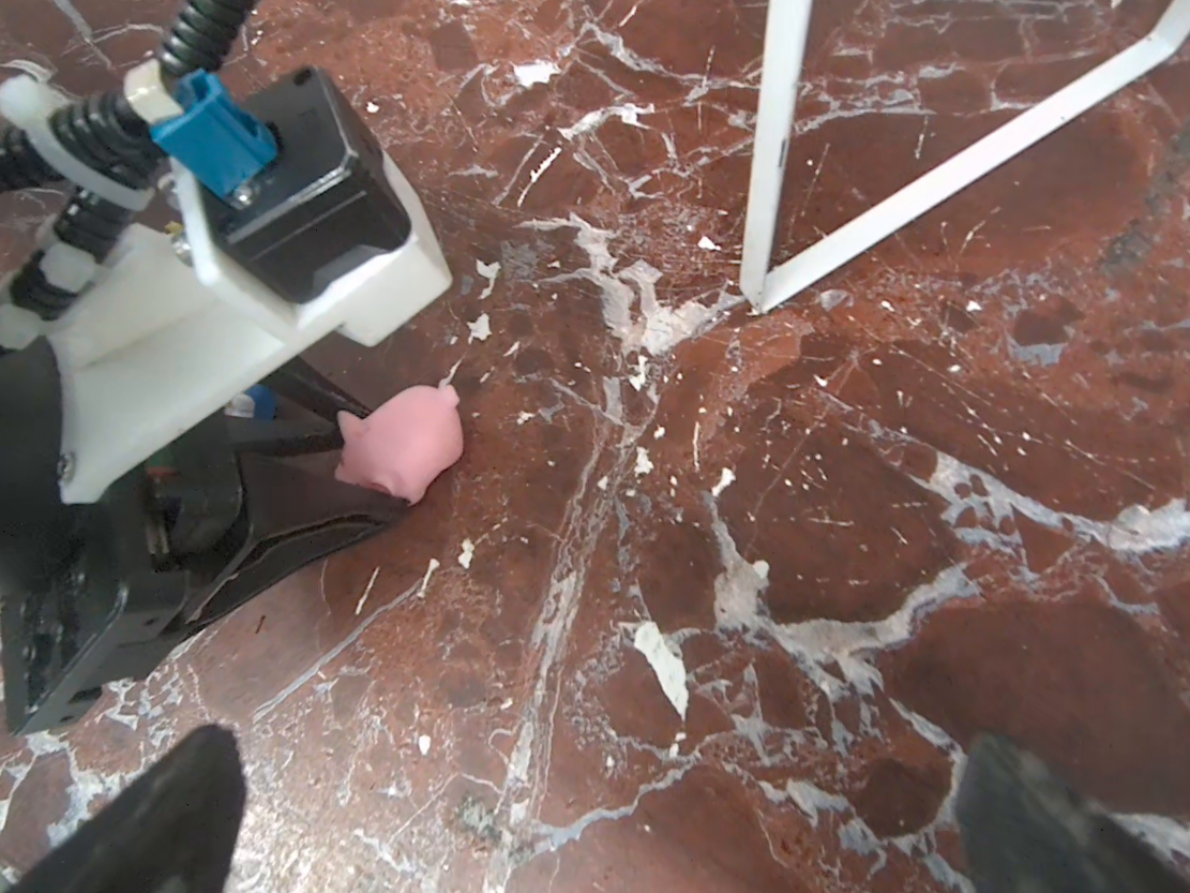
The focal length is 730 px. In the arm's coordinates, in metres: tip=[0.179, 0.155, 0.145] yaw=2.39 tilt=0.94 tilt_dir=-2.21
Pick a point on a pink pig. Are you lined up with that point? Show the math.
Pink pig: pixel (406, 441)
Where the gripper would land if lowered vertically: (653, 746)
Error right in the image ≈ -0.079 m
Error up in the image ≈ 0.088 m
Image right, in the arm's axes = (cos(yaw), sin(yaw)) = (cos(2.39), sin(2.39)) = (-0.731, 0.683)
Image up, in the arm's axes = (-sin(yaw), cos(yaw)) = (-0.683, -0.731)
Move = error right · image right + error up · image up = -0.079 · (-0.731, 0.683) + 0.088 · (-0.683, -0.731) = (-0.002, -0.118) m
Target = tip + move = (0.179, 0.155) + (-0.002, -0.118) = (0.177, 0.037) m
Length of the move = √((-0.002)² + (-0.118)²) = 0.118 m
Lined up (within 0.02 m)? 0.118 ≥ 0.02, so no
